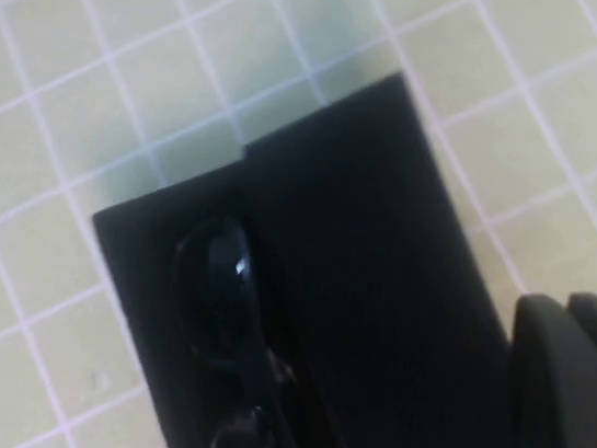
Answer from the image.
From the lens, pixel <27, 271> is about 313 mm away.
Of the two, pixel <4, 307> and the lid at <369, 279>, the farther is pixel <4, 307>.
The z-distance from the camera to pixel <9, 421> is 305 mm.
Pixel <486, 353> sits 230 mm from the camera.
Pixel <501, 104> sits 297 mm from the camera.
